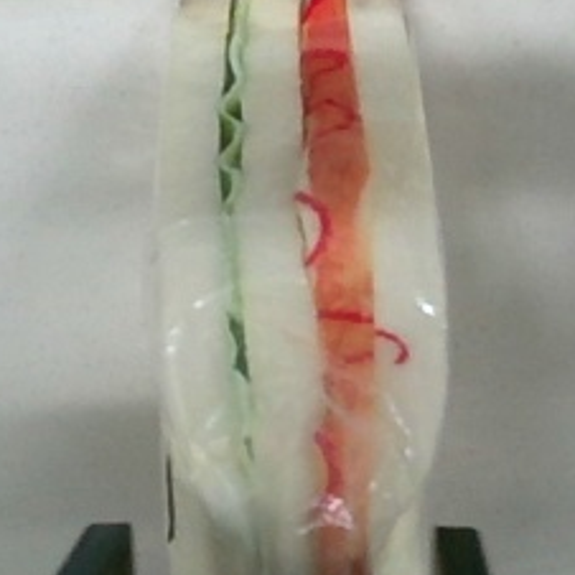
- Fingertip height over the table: 79 millimetres
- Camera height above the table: 220 millimetres
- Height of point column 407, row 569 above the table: 87 millimetres
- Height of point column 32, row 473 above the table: 0 millimetres
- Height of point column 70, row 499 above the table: 0 millimetres
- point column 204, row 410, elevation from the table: 84 millimetres
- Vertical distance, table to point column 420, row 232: 59 millimetres
